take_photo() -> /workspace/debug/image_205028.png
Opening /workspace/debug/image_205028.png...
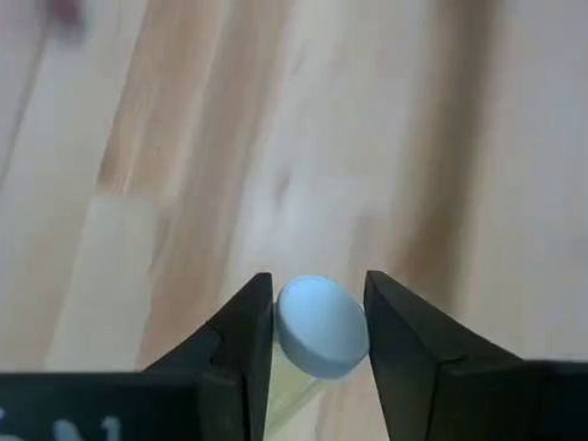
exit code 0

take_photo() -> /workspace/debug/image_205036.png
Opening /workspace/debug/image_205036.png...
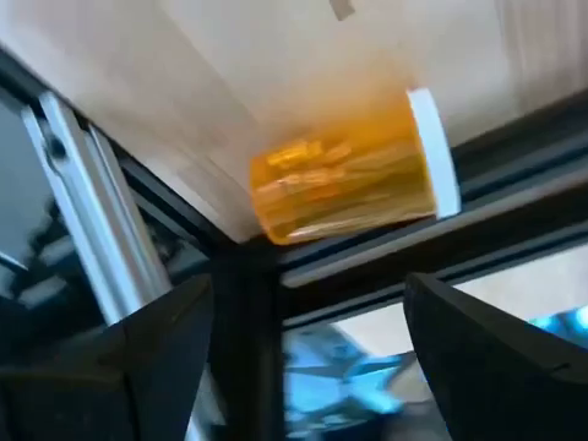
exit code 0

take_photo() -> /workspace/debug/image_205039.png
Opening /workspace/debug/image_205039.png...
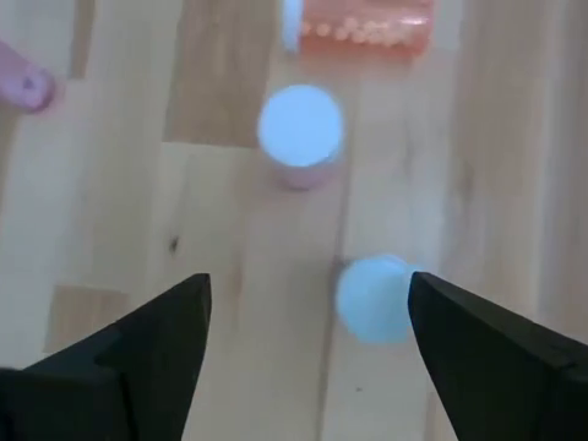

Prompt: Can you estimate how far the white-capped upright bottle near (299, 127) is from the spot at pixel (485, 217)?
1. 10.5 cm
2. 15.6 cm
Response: 1

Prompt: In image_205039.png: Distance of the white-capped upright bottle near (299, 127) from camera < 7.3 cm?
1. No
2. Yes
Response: 1

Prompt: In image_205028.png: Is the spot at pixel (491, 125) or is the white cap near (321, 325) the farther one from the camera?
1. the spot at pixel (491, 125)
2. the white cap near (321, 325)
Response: 1

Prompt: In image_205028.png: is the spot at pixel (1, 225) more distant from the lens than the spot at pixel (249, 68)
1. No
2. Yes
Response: 1

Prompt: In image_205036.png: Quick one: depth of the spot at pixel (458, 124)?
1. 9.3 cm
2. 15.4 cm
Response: 2

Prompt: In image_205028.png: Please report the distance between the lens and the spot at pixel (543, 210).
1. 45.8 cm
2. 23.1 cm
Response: 2

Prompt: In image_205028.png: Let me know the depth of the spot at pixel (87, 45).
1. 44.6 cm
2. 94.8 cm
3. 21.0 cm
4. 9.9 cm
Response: 3

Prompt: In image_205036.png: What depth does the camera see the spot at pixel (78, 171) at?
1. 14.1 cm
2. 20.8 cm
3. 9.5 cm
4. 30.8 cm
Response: 1

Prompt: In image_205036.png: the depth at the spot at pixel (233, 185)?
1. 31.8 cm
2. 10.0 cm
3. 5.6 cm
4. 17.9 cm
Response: 4

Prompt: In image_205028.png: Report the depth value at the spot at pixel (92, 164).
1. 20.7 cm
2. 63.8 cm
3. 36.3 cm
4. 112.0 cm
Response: 1

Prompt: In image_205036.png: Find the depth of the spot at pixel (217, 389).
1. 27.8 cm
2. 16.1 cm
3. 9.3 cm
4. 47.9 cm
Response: 2

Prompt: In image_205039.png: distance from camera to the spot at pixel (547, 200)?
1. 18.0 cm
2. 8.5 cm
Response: 1

